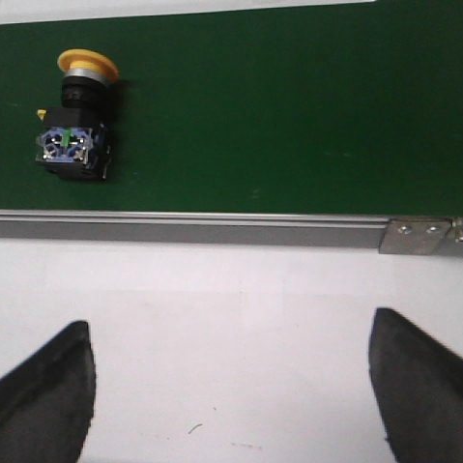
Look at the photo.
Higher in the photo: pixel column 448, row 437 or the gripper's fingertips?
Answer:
In the photo, the gripper's fingertips appear higher than pixel column 448, row 437.
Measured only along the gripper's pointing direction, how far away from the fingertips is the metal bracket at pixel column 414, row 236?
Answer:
16.3 centimetres.
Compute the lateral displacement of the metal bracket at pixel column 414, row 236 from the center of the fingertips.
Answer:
11.0 centimetres right, roughly.
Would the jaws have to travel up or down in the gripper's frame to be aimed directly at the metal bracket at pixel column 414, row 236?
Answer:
It's down.
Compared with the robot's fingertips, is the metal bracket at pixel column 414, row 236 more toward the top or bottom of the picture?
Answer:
The metal bracket at pixel column 414, row 236 is closer to the top edge than the robot's fingertips.
